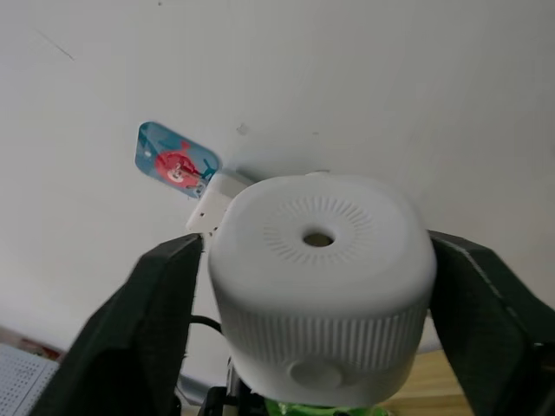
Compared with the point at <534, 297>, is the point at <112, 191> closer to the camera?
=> No.
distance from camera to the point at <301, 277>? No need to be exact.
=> 3 inches.
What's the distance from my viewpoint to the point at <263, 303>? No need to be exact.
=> 3 inches.
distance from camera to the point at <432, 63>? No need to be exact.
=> 8 inches.
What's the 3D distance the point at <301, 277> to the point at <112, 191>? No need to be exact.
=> 15 inches.
